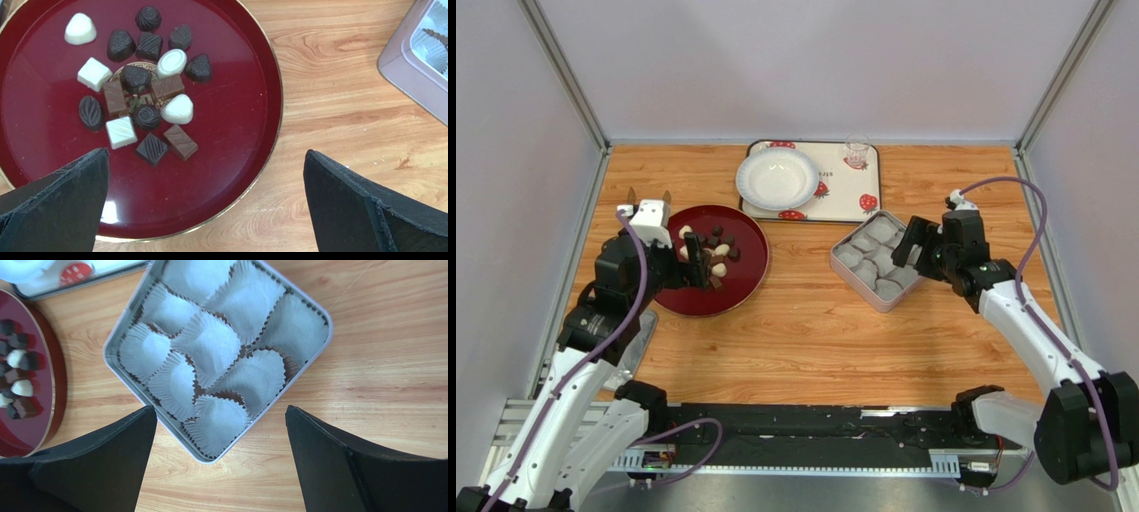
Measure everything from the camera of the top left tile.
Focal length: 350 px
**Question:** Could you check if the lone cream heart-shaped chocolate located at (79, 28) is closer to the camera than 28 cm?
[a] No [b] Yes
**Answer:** a

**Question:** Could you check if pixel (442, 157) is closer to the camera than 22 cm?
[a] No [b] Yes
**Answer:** a

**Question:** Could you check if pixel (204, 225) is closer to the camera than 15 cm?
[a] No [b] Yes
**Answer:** a

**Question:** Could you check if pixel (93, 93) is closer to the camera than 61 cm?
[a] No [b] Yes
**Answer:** b

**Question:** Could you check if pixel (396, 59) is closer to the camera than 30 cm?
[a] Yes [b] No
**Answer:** b

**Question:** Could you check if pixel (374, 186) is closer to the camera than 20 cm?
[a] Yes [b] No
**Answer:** a

